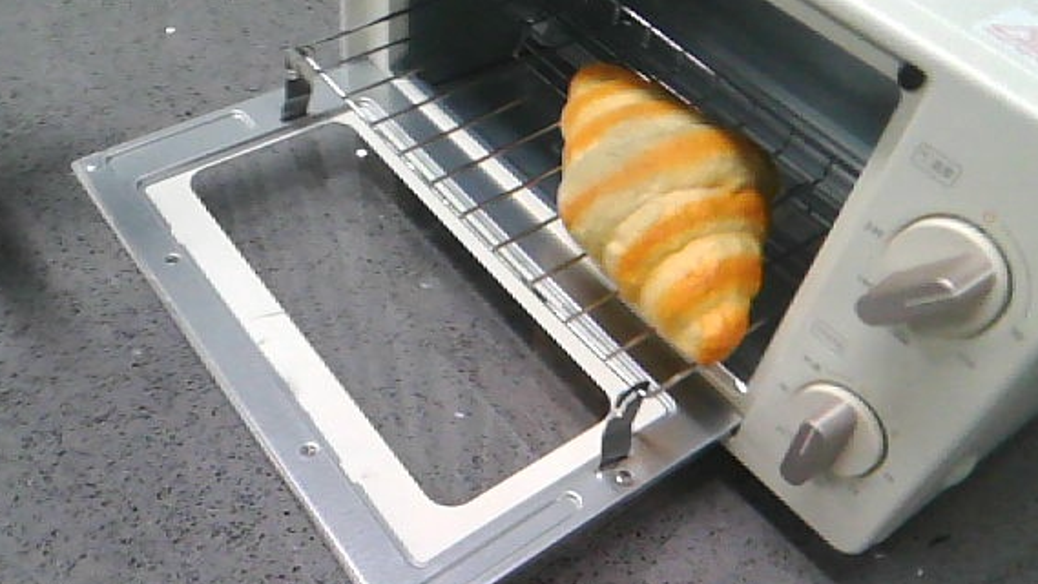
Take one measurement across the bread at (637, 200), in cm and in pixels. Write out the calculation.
Physical size ≈ 9.2 cm
Opposite edges: (564, 155), (761, 275)
Apparent size = √((761 − 564)² + (275 − 155)²) = 231 px
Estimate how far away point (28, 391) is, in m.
0.385
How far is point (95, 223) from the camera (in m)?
0.448
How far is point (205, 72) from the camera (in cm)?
53.2
